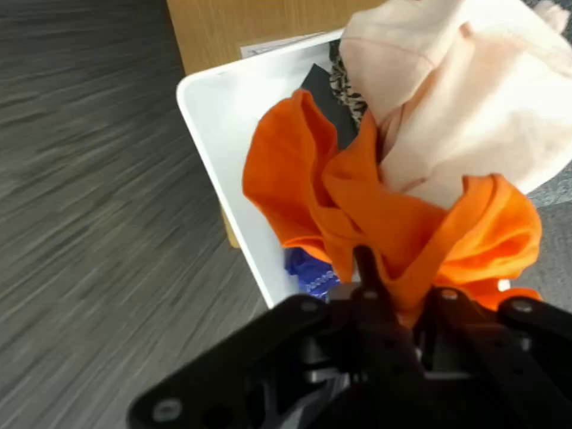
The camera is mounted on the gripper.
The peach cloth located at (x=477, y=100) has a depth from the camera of 6.5 in.
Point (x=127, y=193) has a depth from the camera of 26.3 in.
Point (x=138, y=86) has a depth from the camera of 28.9 in.
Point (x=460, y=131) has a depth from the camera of 6.6 in.
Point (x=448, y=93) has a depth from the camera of 6.6 in.
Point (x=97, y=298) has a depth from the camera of 23.1 in.
